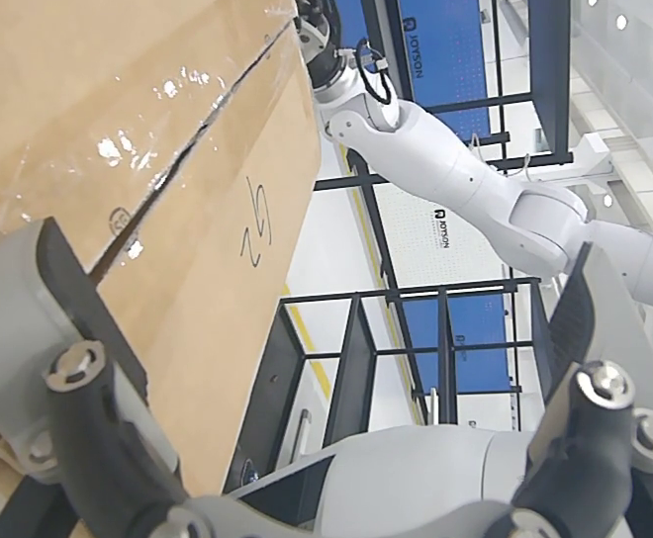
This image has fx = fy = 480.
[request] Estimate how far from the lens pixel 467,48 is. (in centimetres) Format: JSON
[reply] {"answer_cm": 283.6}
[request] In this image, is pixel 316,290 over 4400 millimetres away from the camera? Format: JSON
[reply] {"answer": false}
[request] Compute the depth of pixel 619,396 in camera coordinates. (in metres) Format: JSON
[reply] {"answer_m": 0.076}
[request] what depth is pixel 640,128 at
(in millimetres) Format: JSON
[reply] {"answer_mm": 5097}
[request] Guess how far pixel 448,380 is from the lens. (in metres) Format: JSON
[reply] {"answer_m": 1.598}
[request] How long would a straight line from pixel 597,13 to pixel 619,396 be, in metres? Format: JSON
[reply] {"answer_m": 6.340}
